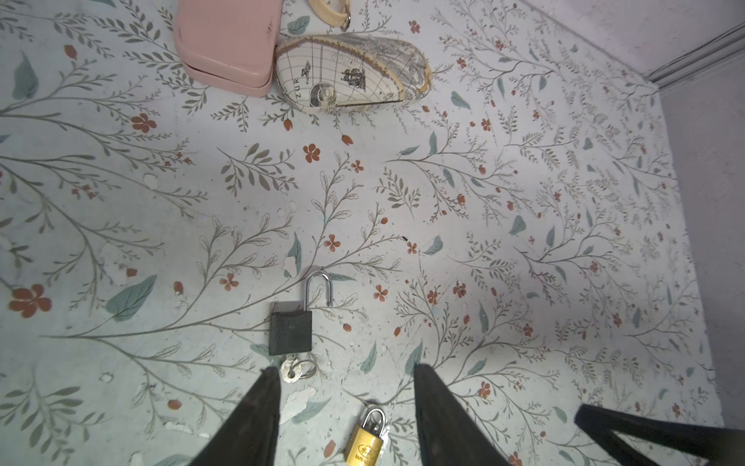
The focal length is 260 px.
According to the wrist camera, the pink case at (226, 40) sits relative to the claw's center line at 120 millimetres up.
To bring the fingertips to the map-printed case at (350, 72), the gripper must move 4 millimetres right, 101 millimetres up and 196 millimetres forward.
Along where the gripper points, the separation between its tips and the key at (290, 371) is 72 millimetres.
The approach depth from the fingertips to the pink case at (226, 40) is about 177 millimetres.
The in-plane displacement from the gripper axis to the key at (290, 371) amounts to 44 millimetres left and 90 millimetres down.
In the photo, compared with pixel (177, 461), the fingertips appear higher.
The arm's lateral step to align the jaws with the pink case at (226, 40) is 91 millimetres left.
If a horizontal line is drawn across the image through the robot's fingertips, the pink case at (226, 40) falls above it.
